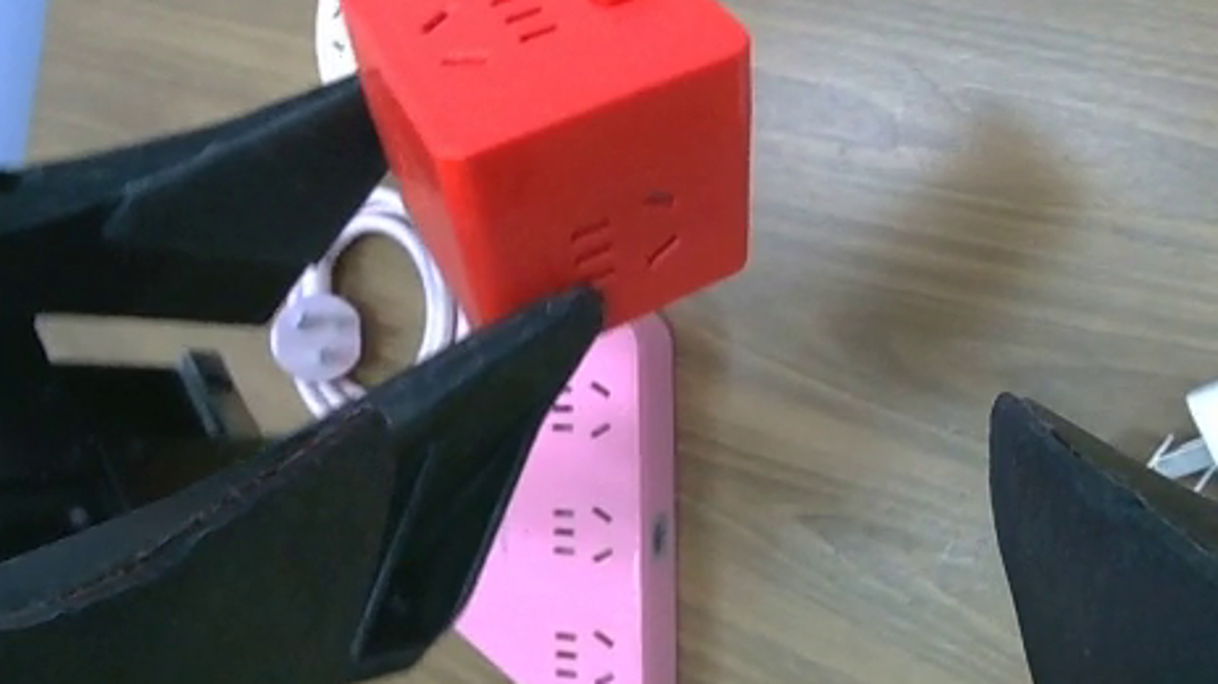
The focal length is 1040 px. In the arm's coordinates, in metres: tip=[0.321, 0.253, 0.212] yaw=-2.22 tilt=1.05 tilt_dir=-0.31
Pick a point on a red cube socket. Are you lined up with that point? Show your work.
Red cube socket: at (556, 88)
Spot straight below the gripper: (1028, 400)
Error right in the picture ≈ -0.029 m
Error up in the picture ≈ 0.056 m
Picture right, in the arm's axes = (cos(yaw), sin(yaw)) = (cos(-2.22), sin(-2.22)) = (-0.605, -0.797)
Picture up, in the arm's axes = (-sin(yaw), cos(yaw)) = (0.797, -0.605)
Move = error right · picture right + error up · picture up = -0.029 · (-0.605, -0.797) + 0.056 · (0.797, -0.605) = (0.062, -0.011) m
New position = tip + move = (0.321, 0.253) + (0.062, -0.011) = (0.383, 0.242) m
Distance to move = √(0.062² + (-0.011)²) = 0.063 m
Lined up (within 0.02 m)? 0.063 ≥ 0.02, so no
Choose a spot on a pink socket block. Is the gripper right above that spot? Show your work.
Pink socket block: at (569, 614)
Spot straight below the gripper: (1028, 400)
Error right in the picture ≈ -0.148 m
Error up in the picture ≈ -0.070 m
Picture right, in the arm's axes = (cos(yaw), sin(yaw)) = (cos(-2.22), sin(-2.22)) = (-0.605, -0.797)
Picture up, in the arm's axes = (-sin(yaw), cos(yaw)) = (0.797, -0.605)
Move = error right · picture right + error up · picture up = -0.148 · (-0.605, -0.797) + (-0.070) · (0.797, -0.605) = (0.034, 0.160) m
New position = tip + move = (0.321, 0.253) + (0.034, 0.160) = (0.355, 0.413) m
Distance to move = √(0.034² + 0.160²) = 0.164 m
Lined up (within 0.02 m)? 0.164 ≥ 0.02, so no
